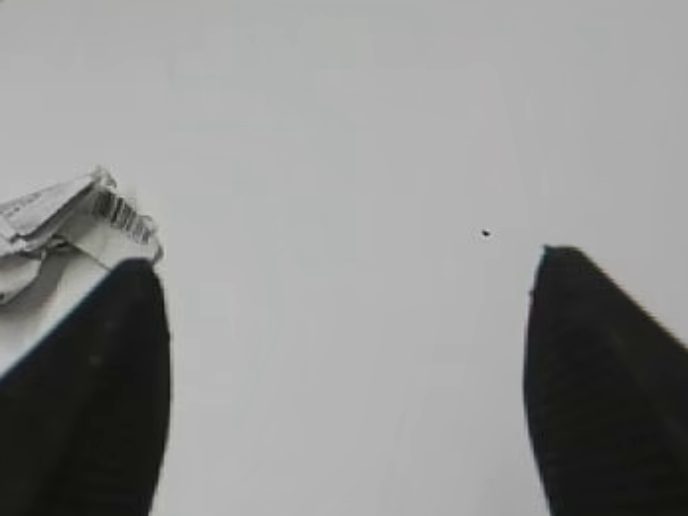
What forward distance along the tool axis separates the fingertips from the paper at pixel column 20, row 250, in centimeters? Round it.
21 centimeters

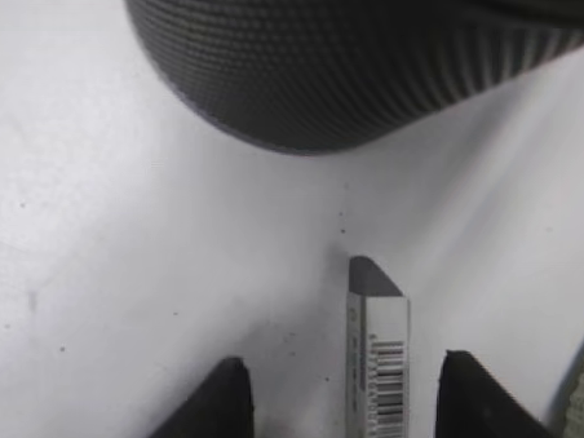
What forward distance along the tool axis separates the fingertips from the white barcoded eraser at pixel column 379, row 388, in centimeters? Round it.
2 centimeters

